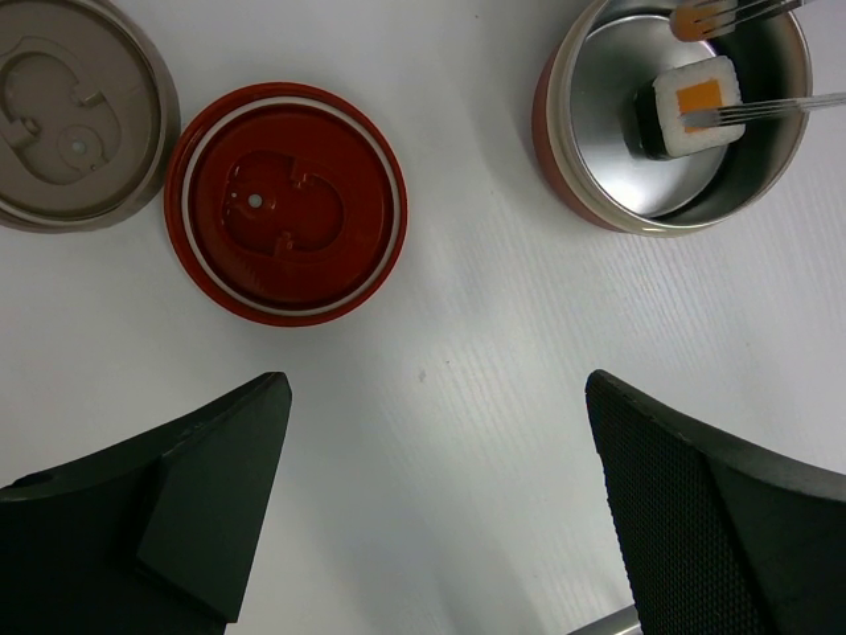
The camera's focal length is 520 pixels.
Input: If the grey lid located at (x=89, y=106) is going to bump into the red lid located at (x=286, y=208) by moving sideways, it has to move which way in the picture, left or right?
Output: right
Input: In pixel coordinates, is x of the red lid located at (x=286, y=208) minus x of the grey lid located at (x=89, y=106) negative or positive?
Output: positive
